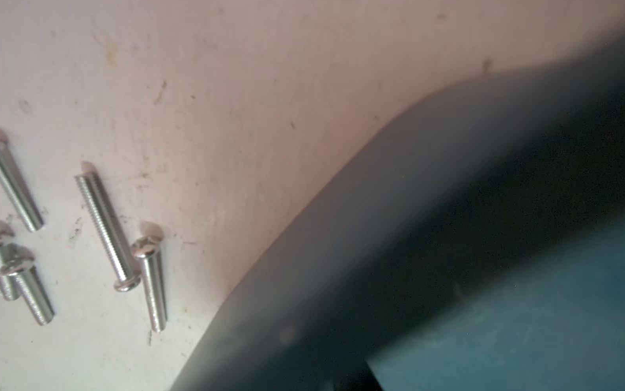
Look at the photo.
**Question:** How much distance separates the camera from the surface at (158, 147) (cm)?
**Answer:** The depth is 8.1 cm.

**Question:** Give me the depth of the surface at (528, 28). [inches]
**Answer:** 2.6 in, roughly.

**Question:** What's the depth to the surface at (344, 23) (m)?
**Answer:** That's 0.066 m.

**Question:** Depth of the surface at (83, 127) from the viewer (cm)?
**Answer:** I'd say 8.0 cm.

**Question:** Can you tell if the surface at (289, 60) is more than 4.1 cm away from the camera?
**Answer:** yes

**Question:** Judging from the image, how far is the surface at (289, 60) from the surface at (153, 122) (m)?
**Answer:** That's roughly 0.045 m.

